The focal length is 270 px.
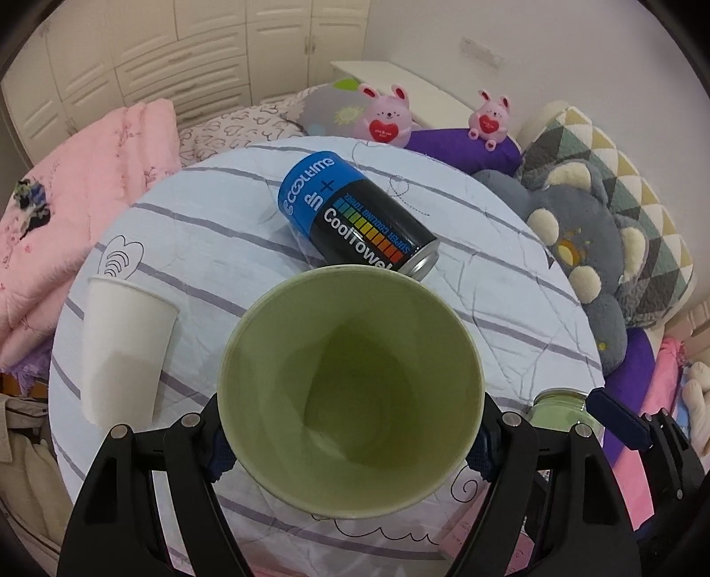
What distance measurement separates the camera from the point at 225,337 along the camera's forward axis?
0.572ft

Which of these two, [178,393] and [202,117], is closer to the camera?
[178,393]

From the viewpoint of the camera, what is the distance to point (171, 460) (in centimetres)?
5.1

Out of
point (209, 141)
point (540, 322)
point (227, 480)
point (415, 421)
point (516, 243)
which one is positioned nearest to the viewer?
point (415, 421)

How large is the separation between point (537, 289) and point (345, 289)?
0.23 m

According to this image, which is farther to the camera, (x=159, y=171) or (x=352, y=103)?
(x=352, y=103)

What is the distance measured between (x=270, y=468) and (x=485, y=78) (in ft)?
4.50

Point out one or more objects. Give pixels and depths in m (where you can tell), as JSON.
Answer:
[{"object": "pink blanket", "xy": [80, 213]}, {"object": "light green cup", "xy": [351, 391], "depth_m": 0.129}, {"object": "white paper cup", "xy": [124, 351], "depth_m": 0.112}]

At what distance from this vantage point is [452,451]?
70 millimetres

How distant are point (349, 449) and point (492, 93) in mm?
1319

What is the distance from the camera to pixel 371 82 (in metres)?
0.98

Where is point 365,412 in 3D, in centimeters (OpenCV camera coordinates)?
(0.9, 6.0, 12.7)

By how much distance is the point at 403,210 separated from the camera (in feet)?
0.55

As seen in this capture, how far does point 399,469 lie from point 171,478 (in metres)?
0.08

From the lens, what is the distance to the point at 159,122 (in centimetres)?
71.2

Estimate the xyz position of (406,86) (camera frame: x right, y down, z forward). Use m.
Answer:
(0.271, -0.972, 1.004)

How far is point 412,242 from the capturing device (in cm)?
15.4

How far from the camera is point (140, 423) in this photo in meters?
0.11
